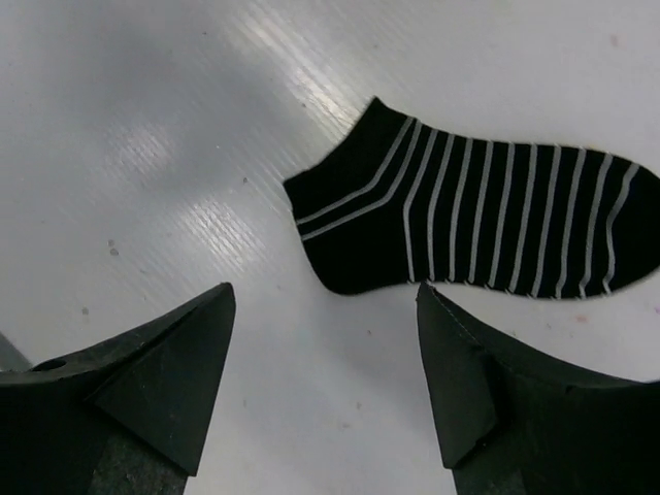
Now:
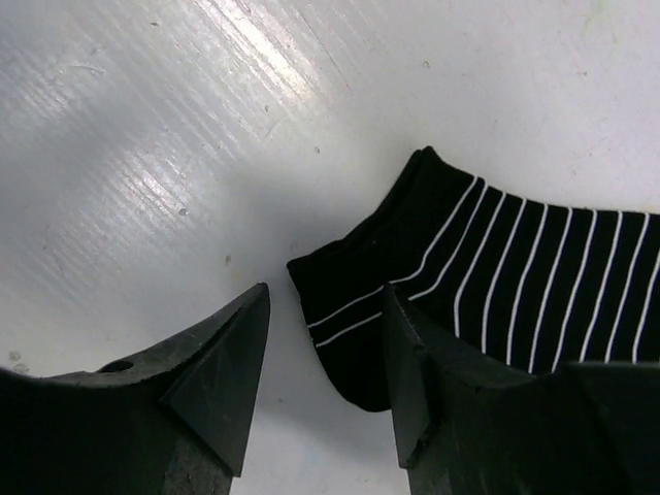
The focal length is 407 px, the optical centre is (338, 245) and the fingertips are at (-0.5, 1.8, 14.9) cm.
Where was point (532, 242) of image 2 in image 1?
[461, 166]
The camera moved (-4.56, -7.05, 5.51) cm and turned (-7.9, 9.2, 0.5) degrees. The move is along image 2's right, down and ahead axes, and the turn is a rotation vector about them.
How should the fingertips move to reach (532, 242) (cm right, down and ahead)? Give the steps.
Match in image 1: (461, 166)
Lens distortion: small
With the camera's turn undone = (461, 166) rotated by (7.9, -9.2, -0.5) degrees = (395, 109)
Disparity in x = 395 - 532 = -137 px
Pixels from centre = 395 - 338 = 57 px
Depth = (focal length · move right - pixels from centre · move ahead) / disparity = (407 · (-4.56) - 57 · 5.51) / (-137) = (-1855.92 - 314.07) / (-137) = -2169.99 / (-137) = 15.8 cm
Right of the camera = (x - centre x) · depth / focal length = (532 - 338) · 15.8 / 407 = 7.5 cm
Down from the camera = (y - centre y) · depth / focal length = (242 - 245) · 15.8 / 407 = -0.1 cm
From the fingertips = (right, down, depth) - fingertips = (7.5, -0.1, 15.8) - (-0.5, 1.8, 14.9) = (8.0, -1.9, 0.9) cm
Would closing now pinch that exact spot? no
